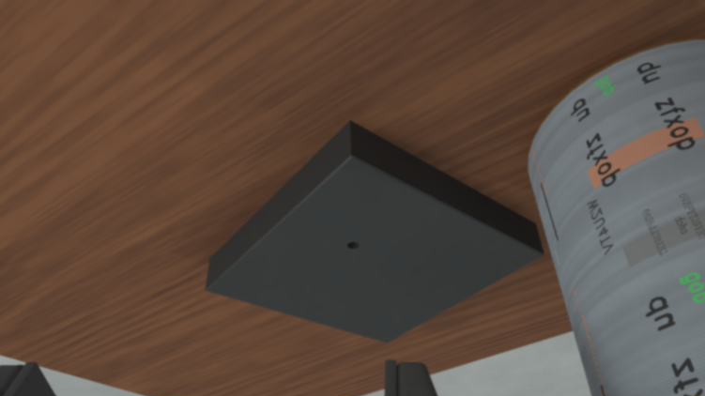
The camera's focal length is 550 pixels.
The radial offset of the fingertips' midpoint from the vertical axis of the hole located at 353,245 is 6 centimeters.
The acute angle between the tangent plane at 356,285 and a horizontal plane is 0 deg.
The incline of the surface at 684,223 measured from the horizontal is 90 deg.
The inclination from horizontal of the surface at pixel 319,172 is 90 deg.
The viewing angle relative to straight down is 51 deg.
